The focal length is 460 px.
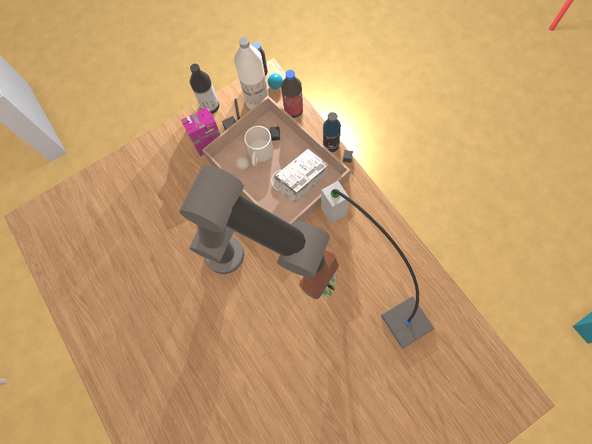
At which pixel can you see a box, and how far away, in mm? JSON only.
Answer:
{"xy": [201, 129], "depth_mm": 1469}

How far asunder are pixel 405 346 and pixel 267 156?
0.757 metres

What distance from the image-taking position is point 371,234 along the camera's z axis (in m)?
1.481

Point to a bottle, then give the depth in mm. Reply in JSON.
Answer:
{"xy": [331, 132], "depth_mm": 1462}

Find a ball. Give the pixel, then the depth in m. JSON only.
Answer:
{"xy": [274, 81], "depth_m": 1.630}

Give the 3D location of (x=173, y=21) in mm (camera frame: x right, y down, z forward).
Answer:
(-707, -1155, 2635)

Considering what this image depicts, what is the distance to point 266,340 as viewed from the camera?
54.70 inches

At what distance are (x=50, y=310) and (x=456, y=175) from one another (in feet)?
5.988

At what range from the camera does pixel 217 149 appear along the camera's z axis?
5.197 feet

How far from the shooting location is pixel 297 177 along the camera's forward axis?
145.6 cm

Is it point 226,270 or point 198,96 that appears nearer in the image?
point 226,270

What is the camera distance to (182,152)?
5.295 feet

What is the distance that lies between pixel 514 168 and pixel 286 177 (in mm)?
1358

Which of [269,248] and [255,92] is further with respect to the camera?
[255,92]

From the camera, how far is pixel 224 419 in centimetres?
132.2

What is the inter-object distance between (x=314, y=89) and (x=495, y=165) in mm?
1002

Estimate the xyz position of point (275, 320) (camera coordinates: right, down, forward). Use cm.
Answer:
(-6.3, 30.4, 140.7)

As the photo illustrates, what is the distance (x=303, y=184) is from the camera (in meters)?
1.444

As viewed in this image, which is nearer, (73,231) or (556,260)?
(73,231)

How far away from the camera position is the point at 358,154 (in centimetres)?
230.0
